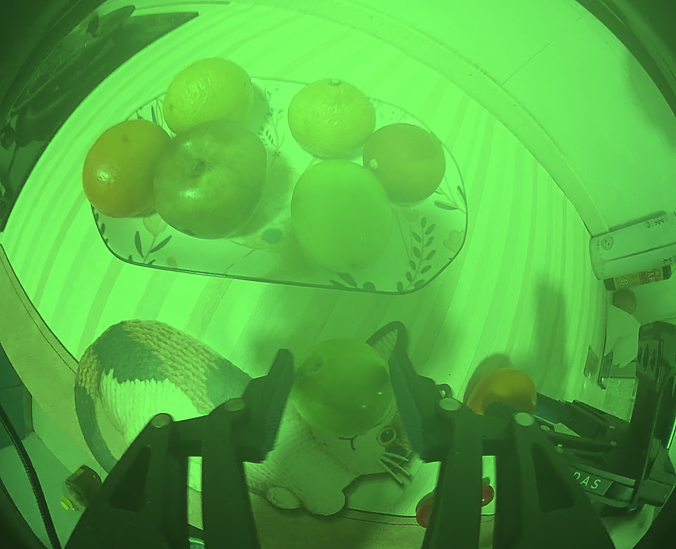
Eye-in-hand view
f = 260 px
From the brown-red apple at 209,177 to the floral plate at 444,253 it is 14.8 cm.
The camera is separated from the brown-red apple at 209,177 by 9.7 cm.
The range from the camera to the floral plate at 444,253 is 16.6 cm.
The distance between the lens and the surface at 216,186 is 10.0 cm.
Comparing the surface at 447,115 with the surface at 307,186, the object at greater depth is the surface at 447,115.
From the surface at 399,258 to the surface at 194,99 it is 16.6 cm.
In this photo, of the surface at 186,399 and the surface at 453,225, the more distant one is the surface at 453,225.
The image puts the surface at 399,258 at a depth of 17.0 cm.
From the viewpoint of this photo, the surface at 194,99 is 10.3 cm away.
